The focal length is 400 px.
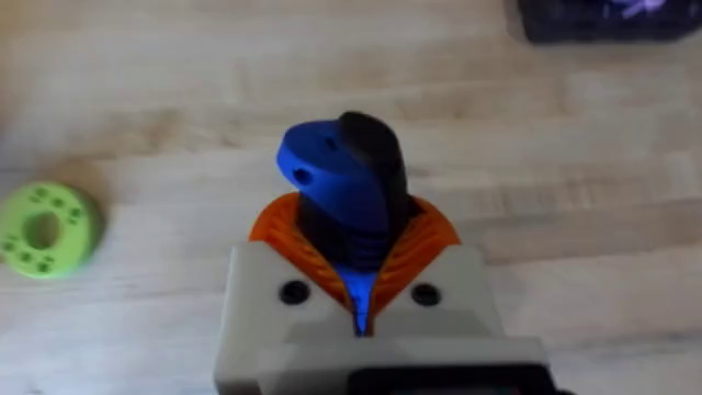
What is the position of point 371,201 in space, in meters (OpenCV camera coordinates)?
(0.007, 0.004, 0.169)

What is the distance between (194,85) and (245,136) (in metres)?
0.075

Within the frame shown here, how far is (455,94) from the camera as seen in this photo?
0.421 meters

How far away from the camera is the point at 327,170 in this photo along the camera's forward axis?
16.8 cm

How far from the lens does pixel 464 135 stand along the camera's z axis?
0.416 meters

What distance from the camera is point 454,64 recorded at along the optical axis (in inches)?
16.74

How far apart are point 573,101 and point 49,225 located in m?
0.538

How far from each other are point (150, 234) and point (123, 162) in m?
0.077

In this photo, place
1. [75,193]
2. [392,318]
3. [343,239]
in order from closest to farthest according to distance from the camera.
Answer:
[392,318] < [343,239] < [75,193]

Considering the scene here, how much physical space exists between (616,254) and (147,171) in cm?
47.8

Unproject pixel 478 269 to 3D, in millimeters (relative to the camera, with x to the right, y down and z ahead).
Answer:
(46, 29, 149)

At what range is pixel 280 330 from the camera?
0.431 feet

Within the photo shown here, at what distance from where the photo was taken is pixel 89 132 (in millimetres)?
402

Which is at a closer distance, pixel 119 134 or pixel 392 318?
pixel 392 318

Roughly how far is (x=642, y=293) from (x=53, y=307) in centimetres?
57.3

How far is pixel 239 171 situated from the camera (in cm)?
40.3

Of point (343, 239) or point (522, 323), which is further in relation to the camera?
point (522, 323)

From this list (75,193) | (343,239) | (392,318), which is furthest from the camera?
(75,193)

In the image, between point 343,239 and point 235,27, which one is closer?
point 343,239

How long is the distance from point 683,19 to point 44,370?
2.253 feet

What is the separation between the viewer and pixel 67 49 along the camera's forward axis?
408 millimetres

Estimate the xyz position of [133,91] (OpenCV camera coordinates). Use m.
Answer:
(-0.226, -0.102, 0.407)

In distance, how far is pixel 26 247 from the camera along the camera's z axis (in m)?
0.370
